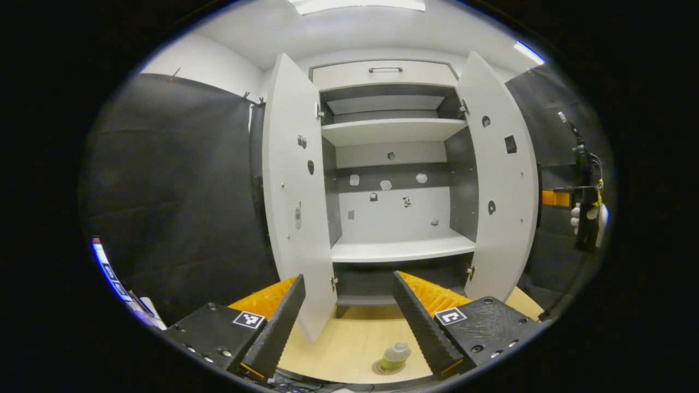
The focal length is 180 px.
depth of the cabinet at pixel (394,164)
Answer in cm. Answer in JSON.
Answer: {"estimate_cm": 67.0}
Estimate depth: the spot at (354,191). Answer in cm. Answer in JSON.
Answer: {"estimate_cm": 70.1}
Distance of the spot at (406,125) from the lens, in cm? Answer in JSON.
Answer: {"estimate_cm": 46.7}
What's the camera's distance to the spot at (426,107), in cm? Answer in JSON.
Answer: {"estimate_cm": 59.6}
